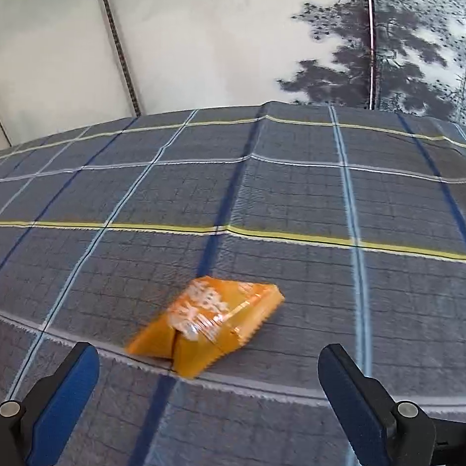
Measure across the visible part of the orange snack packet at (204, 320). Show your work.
Physical span: about 3.9 cm
Endpoints: (179, 295), (233, 350)
Span in the image = sqrt((233 - 179)^2 + (350 - 295)^2) = 77 px
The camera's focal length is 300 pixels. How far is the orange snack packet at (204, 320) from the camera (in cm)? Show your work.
Distance = focal length * physical span / span in the image = 300 * 3.9 / 77 = 15.2 cm
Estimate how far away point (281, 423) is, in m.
0.13
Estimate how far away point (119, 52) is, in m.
0.51
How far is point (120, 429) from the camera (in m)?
0.14
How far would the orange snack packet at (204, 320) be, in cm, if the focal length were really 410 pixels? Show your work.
Distance = focal length * physical span / span in the image = 410 * 3.9 / 77 = 20.8 cm
